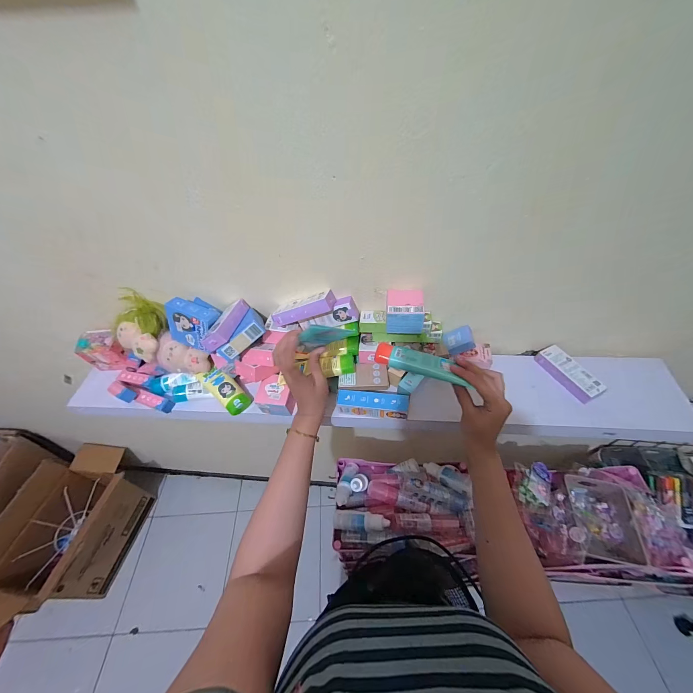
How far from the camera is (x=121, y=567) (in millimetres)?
1200

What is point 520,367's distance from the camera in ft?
1.85

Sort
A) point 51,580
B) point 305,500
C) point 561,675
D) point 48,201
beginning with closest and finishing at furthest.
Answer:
point 561,675 < point 305,500 < point 51,580 < point 48,201

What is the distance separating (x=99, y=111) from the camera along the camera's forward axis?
0.94 meters

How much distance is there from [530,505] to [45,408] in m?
1.73

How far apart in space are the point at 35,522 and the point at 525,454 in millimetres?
1741

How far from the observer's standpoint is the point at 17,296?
1075 millimetres

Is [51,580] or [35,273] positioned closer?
[51,580]

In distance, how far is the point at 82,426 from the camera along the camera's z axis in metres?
1.26

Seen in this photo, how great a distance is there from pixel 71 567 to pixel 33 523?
0.21 metres

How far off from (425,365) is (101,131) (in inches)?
48.65

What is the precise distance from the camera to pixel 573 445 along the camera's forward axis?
0.92 metres

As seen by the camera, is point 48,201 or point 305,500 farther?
point 48,201

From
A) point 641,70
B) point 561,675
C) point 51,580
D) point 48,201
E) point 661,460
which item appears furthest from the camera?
point 48,201

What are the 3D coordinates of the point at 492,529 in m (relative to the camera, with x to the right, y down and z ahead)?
(0.196, 0.245, 0.391)

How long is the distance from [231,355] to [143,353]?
8.09 inches

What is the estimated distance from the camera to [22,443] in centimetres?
106.0

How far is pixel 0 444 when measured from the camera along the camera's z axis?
103.3cm

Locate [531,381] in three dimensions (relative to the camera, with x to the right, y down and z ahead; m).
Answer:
(0.347, 0.065, 0.547)

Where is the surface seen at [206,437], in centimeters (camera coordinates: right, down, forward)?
(-67.1, 43.8, 139.8)

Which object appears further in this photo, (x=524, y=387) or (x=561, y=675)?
(x=524, y=387)

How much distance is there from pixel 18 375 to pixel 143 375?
993mm

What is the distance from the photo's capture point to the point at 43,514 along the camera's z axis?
3.431 ft
